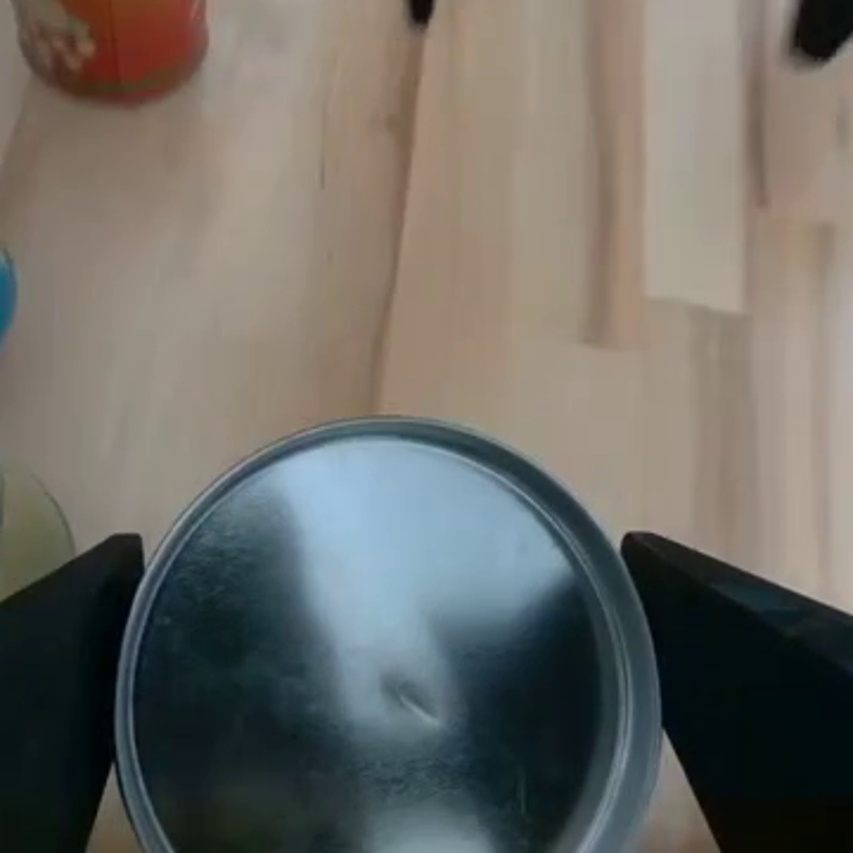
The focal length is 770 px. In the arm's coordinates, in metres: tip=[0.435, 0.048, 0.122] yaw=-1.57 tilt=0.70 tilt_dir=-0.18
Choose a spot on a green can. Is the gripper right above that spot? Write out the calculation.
Green can: at (382, 638)
Spot straight below the gripper: (392, 562)
Error right in the image: about -0.005 m
Error up in the image: about -0.012 m
Image right, in the arm's axes = (cos(yaw), sin(yaw)) = (cos(-1.57), sin(-1.57)) = (0.001, -1.000)
Image up, in the arm's axes = (-sin(yaw), cos(yaw)) = (1.000, 0.001)
Move = error right * image right + error up * image up = -0.005 * (0.001, -1.000) + (-0.012) * (1.000, 0.001) = (-0.012, 0.005) m
New position = tip + move = (0.435, 0.048) + (-0.012, 0.005) = (0.423, 0.053) m
Length of the move = sqrt((-0.012)^2 + 0.005^2) = 0.013 m
Lined up (within 0.02 m)? 0.013 < 0.02, so yes
